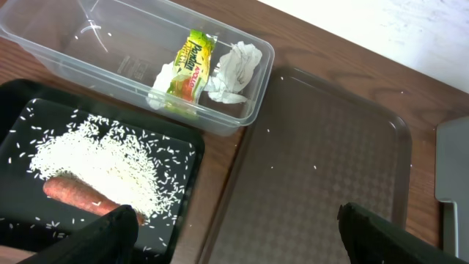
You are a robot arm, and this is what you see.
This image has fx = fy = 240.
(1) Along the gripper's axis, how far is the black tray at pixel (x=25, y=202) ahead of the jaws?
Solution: 160 millimeters
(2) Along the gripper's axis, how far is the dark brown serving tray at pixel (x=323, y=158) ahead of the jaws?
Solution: 275 millimeters
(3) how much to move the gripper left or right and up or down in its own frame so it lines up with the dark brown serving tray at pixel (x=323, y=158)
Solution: 149 millimeters to the right, then 147 millimeters down
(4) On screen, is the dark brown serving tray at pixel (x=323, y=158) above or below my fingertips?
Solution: Above
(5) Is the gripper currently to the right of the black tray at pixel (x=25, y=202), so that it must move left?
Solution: Yes
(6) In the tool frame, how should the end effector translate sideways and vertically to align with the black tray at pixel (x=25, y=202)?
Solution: 270 millimeters to the left, then 141 millimeters down
